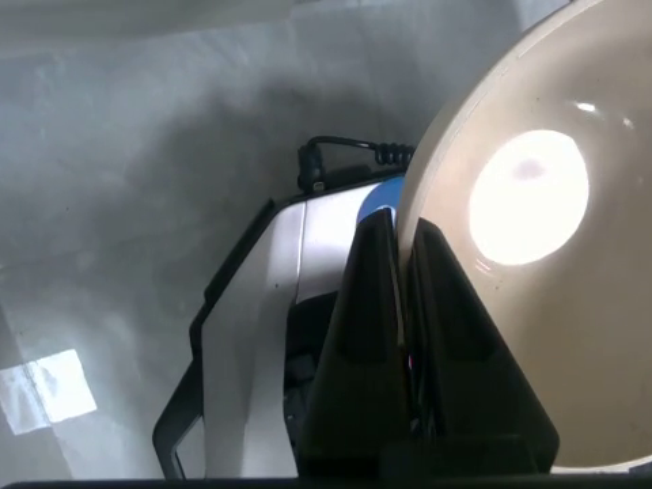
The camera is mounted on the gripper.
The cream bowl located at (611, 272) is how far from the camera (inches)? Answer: 7.1 in
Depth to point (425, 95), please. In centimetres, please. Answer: 68.1 cm
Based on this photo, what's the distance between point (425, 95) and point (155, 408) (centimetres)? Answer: 63.4 cm
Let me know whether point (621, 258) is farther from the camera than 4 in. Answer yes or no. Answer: Yes
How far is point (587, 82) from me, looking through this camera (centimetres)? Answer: 14.8 cm
